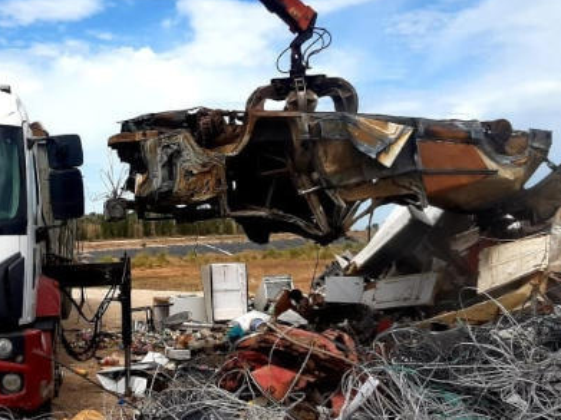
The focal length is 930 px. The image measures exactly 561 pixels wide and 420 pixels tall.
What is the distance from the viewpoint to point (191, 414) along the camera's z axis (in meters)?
5.42

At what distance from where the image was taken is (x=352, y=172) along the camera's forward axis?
361 inches

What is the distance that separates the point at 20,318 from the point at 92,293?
17416mm

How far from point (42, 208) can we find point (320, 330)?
14.6 ft

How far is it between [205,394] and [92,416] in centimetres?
78

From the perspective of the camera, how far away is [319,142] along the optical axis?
29.5 feet

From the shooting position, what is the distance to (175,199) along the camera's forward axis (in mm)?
8858

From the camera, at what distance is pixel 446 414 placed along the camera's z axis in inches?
236

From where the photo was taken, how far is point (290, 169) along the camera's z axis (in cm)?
921

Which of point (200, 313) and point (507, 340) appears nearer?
point (507, 340)

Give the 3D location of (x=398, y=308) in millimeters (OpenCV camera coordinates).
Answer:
(1386, 1177, 11291)

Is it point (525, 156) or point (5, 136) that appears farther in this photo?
point (525, 156)

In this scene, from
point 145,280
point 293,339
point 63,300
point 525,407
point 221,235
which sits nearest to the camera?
point 525,407

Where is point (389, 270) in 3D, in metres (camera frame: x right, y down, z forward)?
(1.46, 0.81, 12.82)

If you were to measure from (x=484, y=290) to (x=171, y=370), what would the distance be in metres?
3.58

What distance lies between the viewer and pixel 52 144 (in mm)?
7271

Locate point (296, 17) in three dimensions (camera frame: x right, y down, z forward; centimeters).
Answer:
(18, -229, 1119)

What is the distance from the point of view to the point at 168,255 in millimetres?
35656

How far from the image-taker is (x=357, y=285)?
11801 millimetres

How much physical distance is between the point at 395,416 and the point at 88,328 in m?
9.81

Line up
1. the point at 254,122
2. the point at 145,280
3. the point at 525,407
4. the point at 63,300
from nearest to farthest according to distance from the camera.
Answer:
the point at 525,407 < the point at 254,122 < the point at 63,300 < the point at 145,280

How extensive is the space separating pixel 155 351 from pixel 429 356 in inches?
187

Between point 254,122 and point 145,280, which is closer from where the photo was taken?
point 254,122
